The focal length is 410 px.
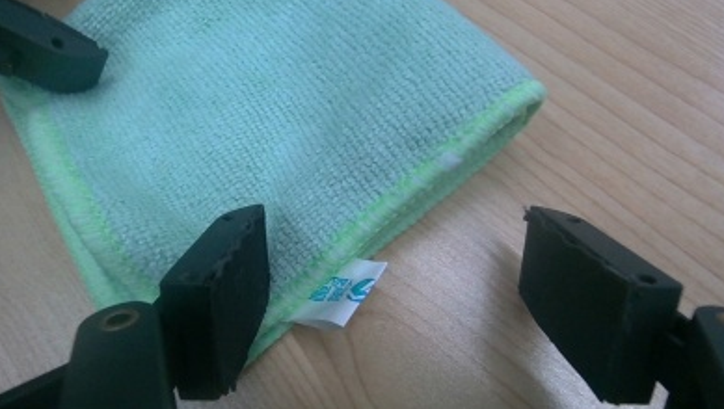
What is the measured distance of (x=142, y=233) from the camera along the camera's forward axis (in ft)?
0.306

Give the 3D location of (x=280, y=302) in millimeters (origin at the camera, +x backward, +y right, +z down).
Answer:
(-86, -18, 21)

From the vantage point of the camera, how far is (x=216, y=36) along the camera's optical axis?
0.365ft

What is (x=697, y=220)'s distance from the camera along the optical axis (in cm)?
11.3

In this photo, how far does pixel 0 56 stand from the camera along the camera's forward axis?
0.107 meters

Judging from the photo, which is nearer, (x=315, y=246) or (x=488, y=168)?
(x=315, y=246)

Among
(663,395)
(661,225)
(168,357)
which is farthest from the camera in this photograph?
(661,225)

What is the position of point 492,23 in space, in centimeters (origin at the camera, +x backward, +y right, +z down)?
(-14.5, 4.6, -6.5)

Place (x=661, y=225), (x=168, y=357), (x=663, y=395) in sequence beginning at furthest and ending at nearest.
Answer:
(x=661, y=225) → (x=663, y=395) → (x=168, y=357)

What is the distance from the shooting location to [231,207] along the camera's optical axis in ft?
0.308

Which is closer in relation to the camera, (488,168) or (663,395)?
(663,395)

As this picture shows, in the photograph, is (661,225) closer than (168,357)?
No

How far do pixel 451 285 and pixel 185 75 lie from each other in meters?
0.091

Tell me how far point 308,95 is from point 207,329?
0.235 feet

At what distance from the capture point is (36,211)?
4.90 inches

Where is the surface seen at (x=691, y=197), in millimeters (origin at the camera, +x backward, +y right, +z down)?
(-115, 94, -2)

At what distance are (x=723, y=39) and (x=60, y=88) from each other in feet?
0.702

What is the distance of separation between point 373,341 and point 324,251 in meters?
0.029

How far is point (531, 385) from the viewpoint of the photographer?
98mm

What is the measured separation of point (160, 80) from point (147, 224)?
0.138 feet

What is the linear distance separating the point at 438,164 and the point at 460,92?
0.064ft

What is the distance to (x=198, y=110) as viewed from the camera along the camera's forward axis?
0.340 ft

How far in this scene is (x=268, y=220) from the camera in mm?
91
